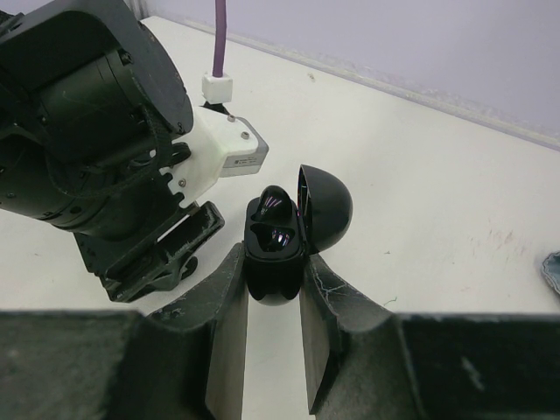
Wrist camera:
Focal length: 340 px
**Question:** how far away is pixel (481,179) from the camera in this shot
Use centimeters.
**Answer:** About 46.4 cm.

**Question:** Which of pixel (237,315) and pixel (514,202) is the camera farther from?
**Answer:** Pixel (514,202).

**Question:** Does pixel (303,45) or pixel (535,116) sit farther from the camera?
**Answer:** Pixel (303,45).

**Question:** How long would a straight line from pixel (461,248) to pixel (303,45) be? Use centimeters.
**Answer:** About 47.7 cm.

